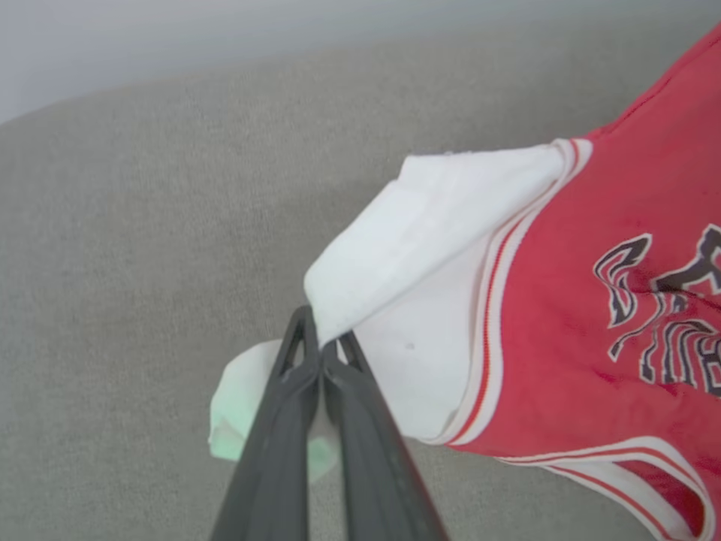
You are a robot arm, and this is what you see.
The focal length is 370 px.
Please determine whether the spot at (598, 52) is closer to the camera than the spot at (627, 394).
No.
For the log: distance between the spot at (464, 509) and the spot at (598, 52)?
16 in.
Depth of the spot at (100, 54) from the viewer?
14 in.
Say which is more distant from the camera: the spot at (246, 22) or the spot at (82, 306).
The spot at (246, 22).
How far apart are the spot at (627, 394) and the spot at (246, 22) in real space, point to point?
19 in.
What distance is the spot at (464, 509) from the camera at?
9 in.
